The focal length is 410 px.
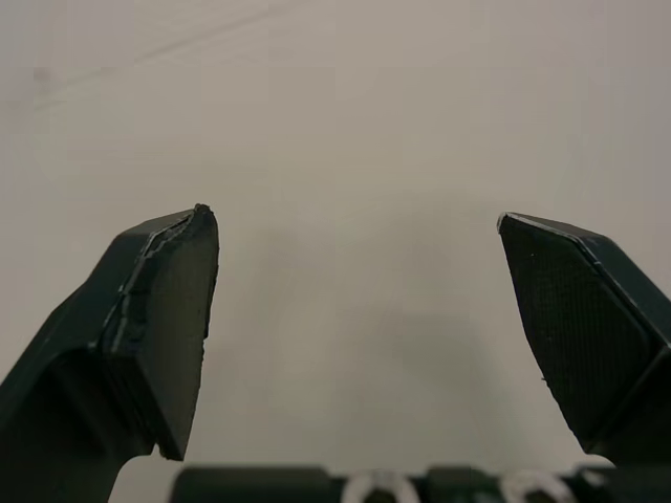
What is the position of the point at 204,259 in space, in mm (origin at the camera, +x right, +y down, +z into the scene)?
(-28, 2, 86)

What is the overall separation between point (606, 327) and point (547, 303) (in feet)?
0.05

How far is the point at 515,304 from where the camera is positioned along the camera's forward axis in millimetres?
98

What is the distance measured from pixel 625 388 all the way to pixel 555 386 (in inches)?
0.66

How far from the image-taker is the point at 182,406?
0.07 m

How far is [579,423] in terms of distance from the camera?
69mm

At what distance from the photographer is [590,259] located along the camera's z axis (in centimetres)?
6.7

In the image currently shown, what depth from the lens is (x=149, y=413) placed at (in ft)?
0.20

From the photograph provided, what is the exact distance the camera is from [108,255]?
0.215 feet

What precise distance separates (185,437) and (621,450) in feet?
0.23

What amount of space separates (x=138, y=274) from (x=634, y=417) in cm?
7.7

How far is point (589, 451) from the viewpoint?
67 millimetres

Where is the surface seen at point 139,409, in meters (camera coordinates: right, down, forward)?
(-0.029, 0.023, 0.060)

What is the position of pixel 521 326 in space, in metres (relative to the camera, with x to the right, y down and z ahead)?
(0.043, 0.018, 0.094)

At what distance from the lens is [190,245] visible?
0.08 meters

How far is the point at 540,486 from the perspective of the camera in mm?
46
